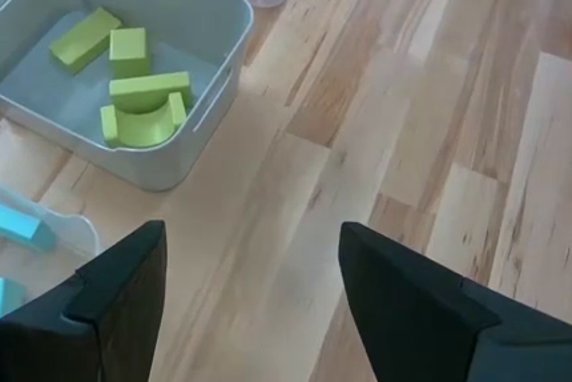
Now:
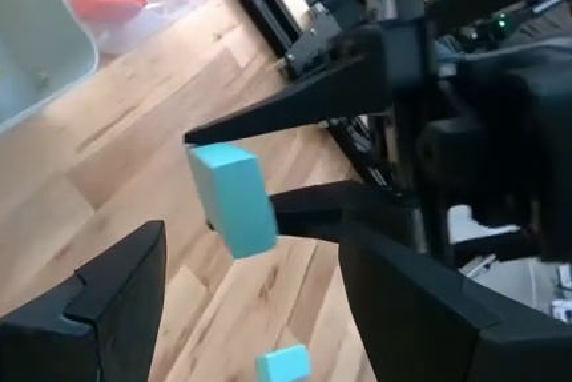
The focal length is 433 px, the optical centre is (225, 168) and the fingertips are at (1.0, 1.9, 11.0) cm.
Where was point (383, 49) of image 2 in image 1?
out of view
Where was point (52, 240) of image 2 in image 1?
[301, 188]
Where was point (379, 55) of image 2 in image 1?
out of view
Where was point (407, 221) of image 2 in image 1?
out of view
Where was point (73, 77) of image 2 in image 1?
[239, 37]
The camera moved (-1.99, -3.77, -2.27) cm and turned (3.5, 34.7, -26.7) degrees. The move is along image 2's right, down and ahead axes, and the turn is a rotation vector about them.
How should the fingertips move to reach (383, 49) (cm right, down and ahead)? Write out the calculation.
In image 1: out of view, so can't triangulate
Estimated depth ≈ 16.7 cm
Right of the camera = (x - centre x) · depth / focal length = (383 - 225) · 16.7 / 433 = 6.1 cm
Down from the camera = (y - centre y) · depth / focal length = (49 - 168) · 16.7 / 433 = -4.6 cm
Offset = (right, down, depth) - fingertips = (6.1, -4.6, 16.7) - (1.0, 1.9, 11.0) = (5.1, -6.5, 5.7) cm
Would the fingertips close on that exact spot? no
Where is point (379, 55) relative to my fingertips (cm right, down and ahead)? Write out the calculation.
In image 1: out of view, so can't triangulate
Estimated depth ≈ 16.8 cm
Right of the camera = (x - centre x) · depth / focal length = (379 - 225) · 16.8 / 433 = 6.0 cm
Down from the camera = (y - centre y) · depth / focal length = (55 - 168) · 16.8 / 433 = -4.4 cm
Offset = (right, down, depth) - fingertips = (6.0, -4.4, 16.8) - (1.0, 1.9, 11.0) = (5.0, -6.3, 5.8) cm
Would the fingertips close on that exact spot? no
